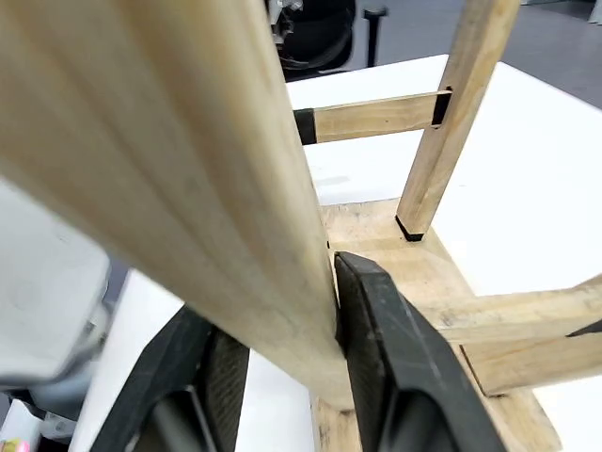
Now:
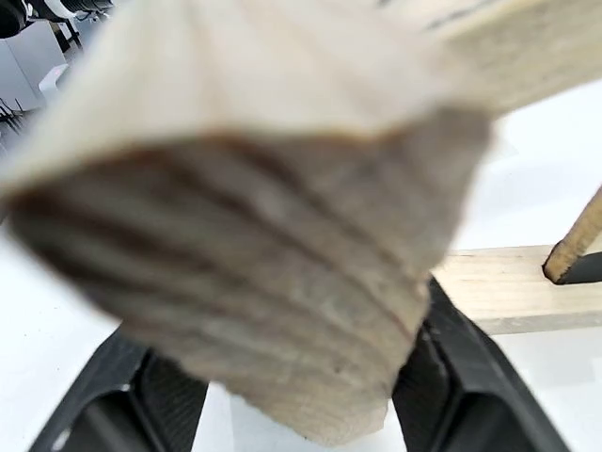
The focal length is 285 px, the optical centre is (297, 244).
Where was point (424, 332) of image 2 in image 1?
on the gripper
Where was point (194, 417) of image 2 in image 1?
on the gripper
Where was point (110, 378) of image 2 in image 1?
on the gripper
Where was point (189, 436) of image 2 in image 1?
on the gripper
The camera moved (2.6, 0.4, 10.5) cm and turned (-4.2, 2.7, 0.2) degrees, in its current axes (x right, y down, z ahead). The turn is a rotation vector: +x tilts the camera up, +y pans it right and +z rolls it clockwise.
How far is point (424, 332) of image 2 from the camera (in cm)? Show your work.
Same point in image 1: it moves with the camera, so can't triangulate
Depth by eye ≈ 6.0 cm
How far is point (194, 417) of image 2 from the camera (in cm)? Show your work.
Same point in image 1: it moves with the camera, so can't triangulate
Depth by eye ≈ 7.2 cm
